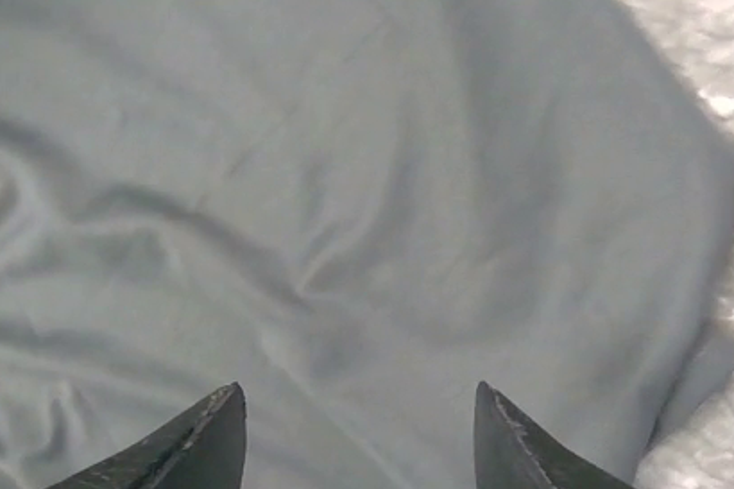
- is the grey cloth near 344,154 left of the jaws
= Yes
- Need depth of the grey cloth near 344,154 from the camera. (in centimetres) Just the number.
= 29.2
